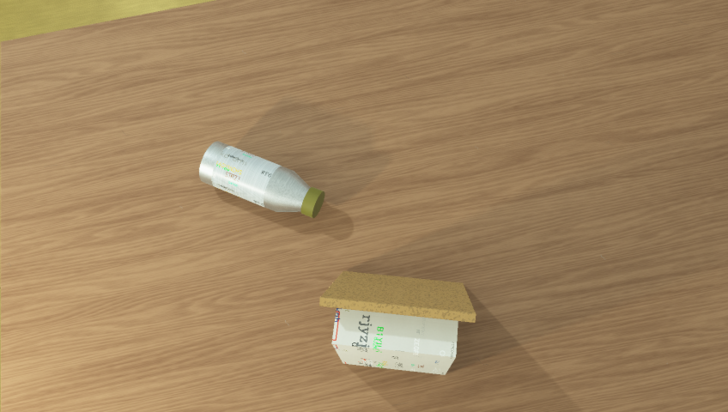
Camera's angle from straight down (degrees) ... 21 degrees
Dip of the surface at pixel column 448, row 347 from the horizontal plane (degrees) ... 0 degrees
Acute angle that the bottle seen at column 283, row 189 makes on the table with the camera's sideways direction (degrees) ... 24 degrees
